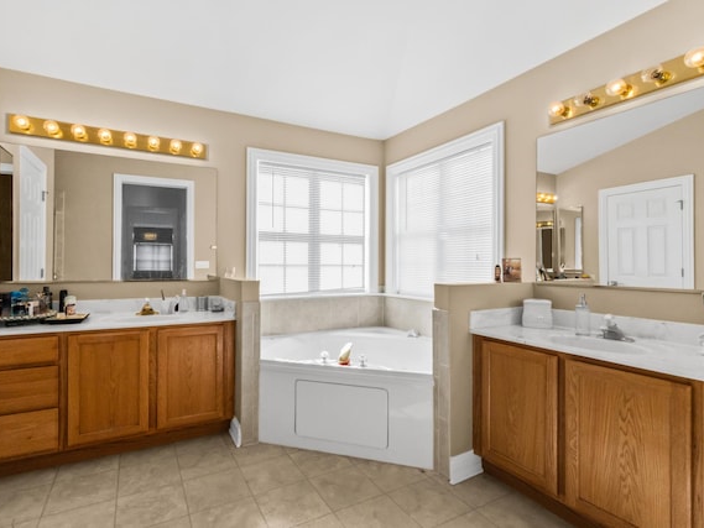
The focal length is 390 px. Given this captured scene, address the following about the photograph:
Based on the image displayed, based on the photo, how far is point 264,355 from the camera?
3106mm

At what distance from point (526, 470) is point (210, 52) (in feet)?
11.1

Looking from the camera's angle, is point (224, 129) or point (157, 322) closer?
point (157, 322)

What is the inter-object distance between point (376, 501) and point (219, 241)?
2.27m

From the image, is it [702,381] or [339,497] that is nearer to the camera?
[702,381]

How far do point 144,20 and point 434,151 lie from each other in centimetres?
239

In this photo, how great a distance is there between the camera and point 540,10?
2437mm

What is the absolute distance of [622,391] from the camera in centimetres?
168

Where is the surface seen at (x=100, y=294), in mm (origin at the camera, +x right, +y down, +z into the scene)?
(-1880, 231, 2863)

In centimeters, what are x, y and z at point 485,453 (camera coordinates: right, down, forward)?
(77, 110, 230)

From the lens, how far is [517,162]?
2.82 metres

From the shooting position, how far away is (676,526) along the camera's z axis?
1.52 meters

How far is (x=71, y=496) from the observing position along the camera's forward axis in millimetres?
2042

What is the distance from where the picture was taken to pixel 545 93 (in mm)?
2644

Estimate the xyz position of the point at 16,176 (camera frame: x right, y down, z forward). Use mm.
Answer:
(-2276, -596, 2576)

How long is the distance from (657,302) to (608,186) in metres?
0.68

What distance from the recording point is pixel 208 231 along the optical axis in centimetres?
323

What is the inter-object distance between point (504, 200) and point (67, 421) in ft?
10.5

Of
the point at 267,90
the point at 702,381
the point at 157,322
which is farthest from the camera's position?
the point at 267,90

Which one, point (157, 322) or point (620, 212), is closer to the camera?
point (620, 212)

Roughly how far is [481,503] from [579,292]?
134cm

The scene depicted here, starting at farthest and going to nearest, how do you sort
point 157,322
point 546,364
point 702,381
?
point 157,322
point 546,364
point 702,381

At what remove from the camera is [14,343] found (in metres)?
2.16
